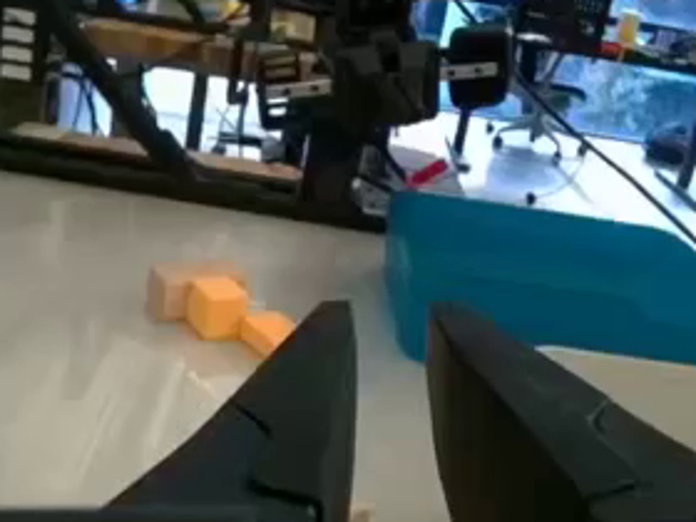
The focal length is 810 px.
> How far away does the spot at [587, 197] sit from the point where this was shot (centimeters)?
352.2 centimeters.
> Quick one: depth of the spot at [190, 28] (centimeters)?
169.8 centimeters.
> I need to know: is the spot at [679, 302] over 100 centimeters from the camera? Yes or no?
No.
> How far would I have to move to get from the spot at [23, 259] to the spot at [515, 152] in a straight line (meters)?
3.579 meters.
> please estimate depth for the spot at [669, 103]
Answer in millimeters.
3932 millimeters.
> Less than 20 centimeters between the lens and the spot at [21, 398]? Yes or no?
No.
